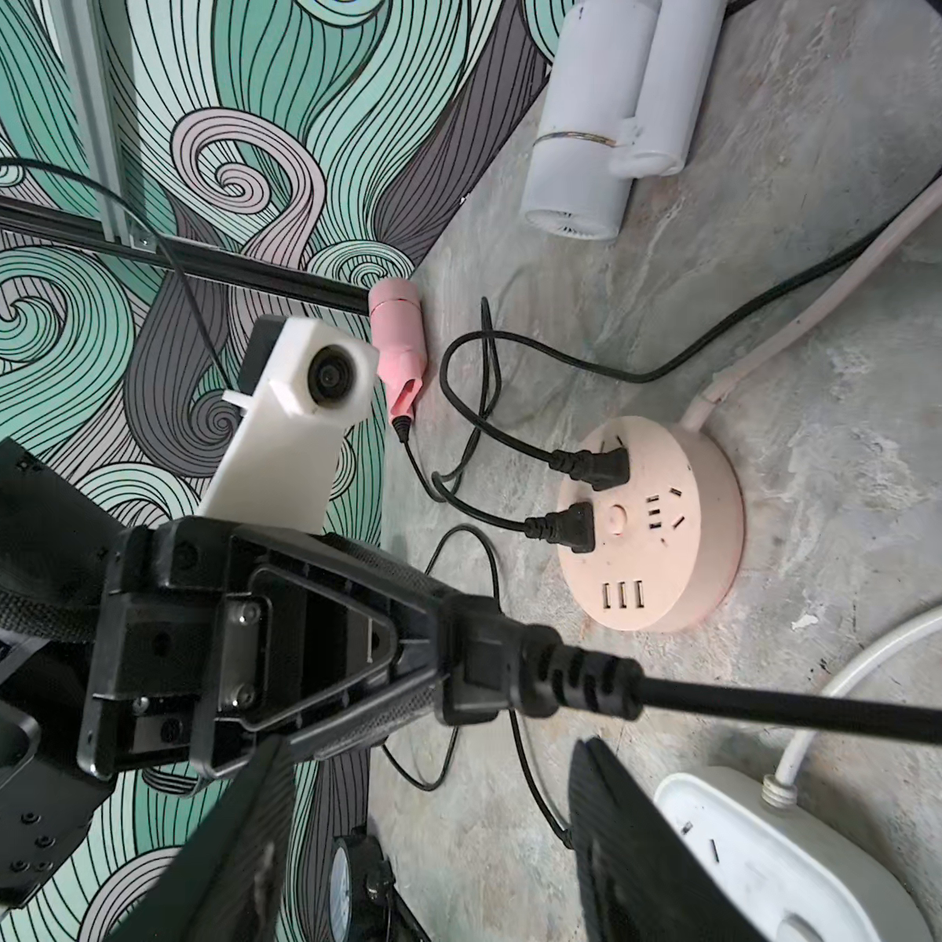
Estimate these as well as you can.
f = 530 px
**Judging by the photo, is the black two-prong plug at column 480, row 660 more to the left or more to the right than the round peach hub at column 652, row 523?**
left

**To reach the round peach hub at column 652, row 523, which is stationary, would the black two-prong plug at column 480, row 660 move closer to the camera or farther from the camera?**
farther

